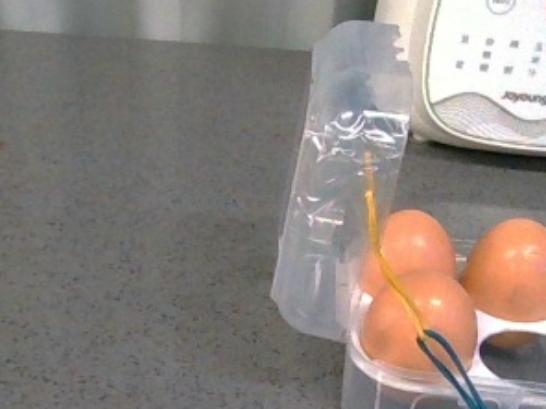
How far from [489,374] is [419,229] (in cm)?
7.0

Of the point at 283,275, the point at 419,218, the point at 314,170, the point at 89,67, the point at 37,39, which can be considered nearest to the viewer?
the point at 314,170

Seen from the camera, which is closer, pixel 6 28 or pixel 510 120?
pixel 510 120

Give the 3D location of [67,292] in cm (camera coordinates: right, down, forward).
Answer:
(-10.3, 4.4, 36.1)

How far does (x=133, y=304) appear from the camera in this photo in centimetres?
35.5

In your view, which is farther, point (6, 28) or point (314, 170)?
point (6, 28)

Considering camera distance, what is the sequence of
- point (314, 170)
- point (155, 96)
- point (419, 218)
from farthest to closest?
point (155, 96), point (419, 218), point (314, 170)

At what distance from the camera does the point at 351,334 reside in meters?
0.285

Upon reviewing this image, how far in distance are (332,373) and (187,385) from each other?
0.065 meters

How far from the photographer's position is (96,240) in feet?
1.337

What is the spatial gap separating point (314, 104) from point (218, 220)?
0.648 ft

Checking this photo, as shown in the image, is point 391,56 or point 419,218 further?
point 419,218

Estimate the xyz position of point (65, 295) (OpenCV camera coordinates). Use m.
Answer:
(-0.103, 0.045, 0.357)

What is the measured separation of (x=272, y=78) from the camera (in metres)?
0.704

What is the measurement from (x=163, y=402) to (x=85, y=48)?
529 mm

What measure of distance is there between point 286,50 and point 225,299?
47.2 cm

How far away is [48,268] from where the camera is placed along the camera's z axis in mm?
378

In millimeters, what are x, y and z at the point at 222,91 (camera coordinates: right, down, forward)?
(-45, -98, 655)

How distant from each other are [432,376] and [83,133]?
359 mm

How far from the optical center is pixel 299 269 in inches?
10.90

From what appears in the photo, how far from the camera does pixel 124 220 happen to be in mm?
432

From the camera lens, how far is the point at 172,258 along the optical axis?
1.303 ft

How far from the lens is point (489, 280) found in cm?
31.1
